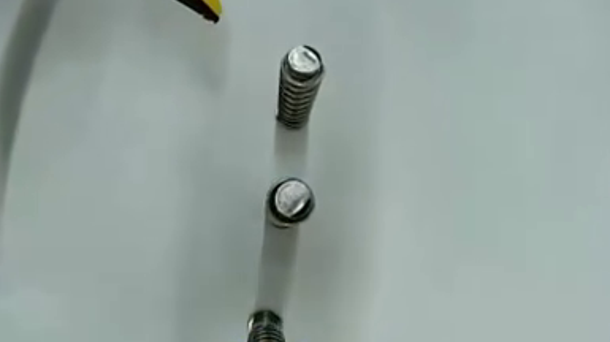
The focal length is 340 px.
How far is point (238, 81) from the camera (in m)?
0.16
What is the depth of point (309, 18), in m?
0.17
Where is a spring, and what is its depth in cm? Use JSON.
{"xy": [301, 70], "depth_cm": 10.6}
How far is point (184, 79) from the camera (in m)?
0.16
